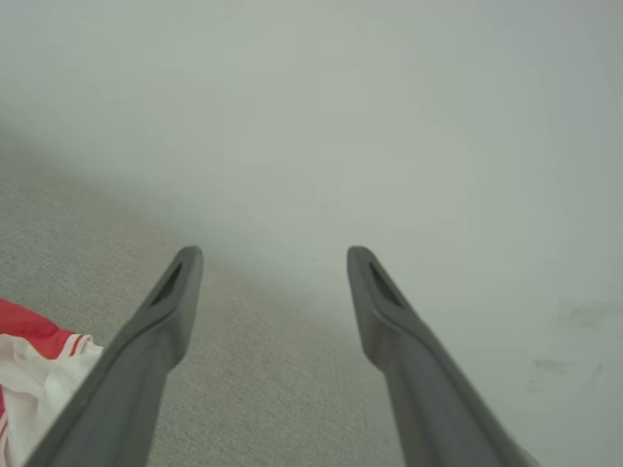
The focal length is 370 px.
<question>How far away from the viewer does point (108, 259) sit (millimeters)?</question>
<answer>345 mm.</answer>
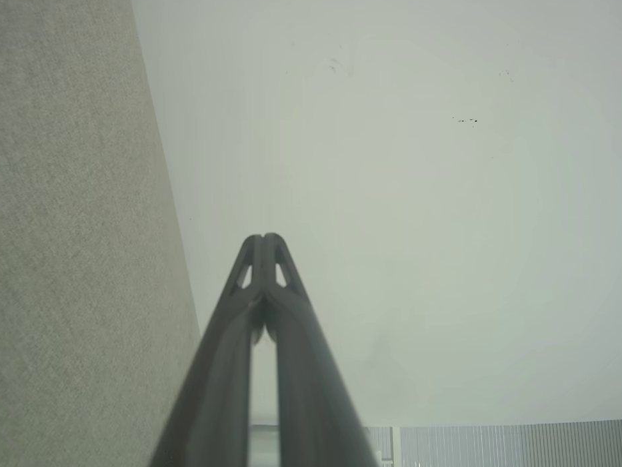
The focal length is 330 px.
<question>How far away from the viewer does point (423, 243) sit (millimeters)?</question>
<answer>586 mm.</answer>
